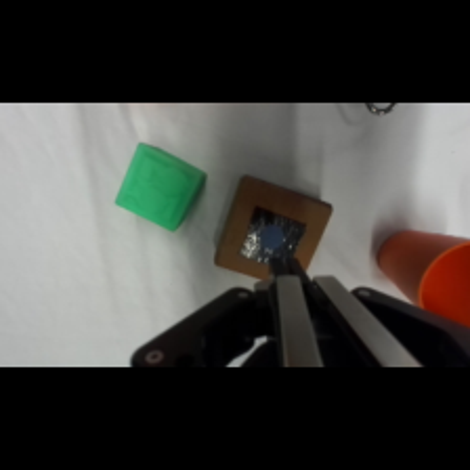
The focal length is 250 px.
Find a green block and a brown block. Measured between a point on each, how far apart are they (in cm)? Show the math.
Green block: at (158, 187), depth ≈ 21.2 cm
Brown block: at (252, 194), depth ≈ 22.8 cm
Gap in the image plane ≈ 8.0 cm
Depth gap = 22.8 - 21.2 = 1.6 cm
Total distance = √(gap in the image plane² + depth gap²) = √(8.0² + 1.6²) = 8.2 cm
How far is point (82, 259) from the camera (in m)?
0.281
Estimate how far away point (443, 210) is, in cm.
27.3
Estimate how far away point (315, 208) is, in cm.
23.2
